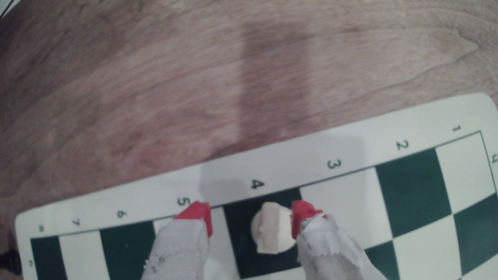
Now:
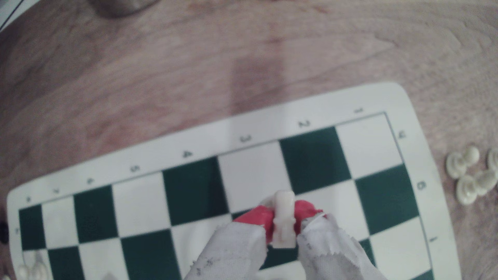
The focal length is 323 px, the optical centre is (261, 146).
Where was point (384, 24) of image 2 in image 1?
[467, 20]
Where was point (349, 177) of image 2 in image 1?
[450, 212]
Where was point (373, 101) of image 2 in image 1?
[469, 116]
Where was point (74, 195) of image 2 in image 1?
[101, 230]
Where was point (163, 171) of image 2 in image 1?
[224, 207]
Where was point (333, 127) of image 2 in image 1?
[433, 150]
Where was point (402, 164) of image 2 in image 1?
[495, 194]
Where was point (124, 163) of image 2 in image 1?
[168, 194]
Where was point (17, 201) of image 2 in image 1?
[28, 229]
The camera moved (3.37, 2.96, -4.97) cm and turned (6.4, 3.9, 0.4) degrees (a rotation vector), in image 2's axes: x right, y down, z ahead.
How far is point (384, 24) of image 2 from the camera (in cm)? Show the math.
Same point in image 1: (467, 20)
Lens distortion: too large to triangulate
Estimated depth ~ 23.1 cm
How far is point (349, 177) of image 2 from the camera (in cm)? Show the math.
Same point in image 1: (450, 212)
Lens distortion: too large to triangulate
Estimated depth ~ 18.8 cm
